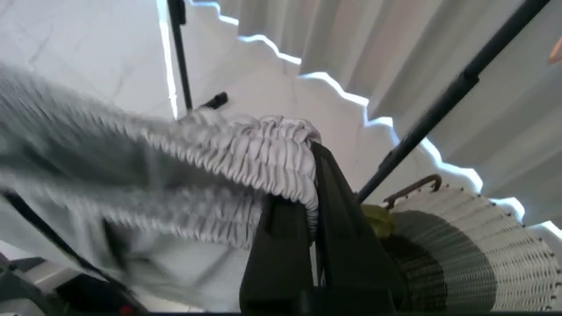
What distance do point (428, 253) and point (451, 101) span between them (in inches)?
23.83

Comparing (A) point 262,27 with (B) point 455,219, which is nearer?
(B) point 455,219

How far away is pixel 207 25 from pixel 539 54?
1.457 metres

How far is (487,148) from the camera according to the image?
1133 millimetres

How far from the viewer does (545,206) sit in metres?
1.095

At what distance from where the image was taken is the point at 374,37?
1.143m

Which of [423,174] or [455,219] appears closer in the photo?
[455,219]

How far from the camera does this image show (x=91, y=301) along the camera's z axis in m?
0.580

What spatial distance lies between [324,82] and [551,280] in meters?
1.137

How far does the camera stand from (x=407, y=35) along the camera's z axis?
3.449ft

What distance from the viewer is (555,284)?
0.583 m

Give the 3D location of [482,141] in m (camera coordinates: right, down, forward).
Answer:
(0.812, -0.065, 1.119)

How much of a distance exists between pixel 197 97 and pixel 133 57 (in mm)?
396

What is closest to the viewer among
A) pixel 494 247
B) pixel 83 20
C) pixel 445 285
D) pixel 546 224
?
pixel 494 247

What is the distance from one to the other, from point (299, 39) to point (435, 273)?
3.790 ft

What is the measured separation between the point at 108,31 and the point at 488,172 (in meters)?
1.907

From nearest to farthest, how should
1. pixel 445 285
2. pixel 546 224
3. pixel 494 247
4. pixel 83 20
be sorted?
pixel 494 247 → pixel 445 285 → pixel 546 224 → pixel 83 20

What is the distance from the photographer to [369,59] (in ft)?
4.017

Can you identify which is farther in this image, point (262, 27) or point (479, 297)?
point (262, 27)

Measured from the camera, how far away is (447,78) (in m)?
1.025

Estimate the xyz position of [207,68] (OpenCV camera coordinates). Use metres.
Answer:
(-0.351, -0.440, 1.397)

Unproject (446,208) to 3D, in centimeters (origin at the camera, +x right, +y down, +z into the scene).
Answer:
(43.2, 13.0, 72.5)

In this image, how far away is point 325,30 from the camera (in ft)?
4.155
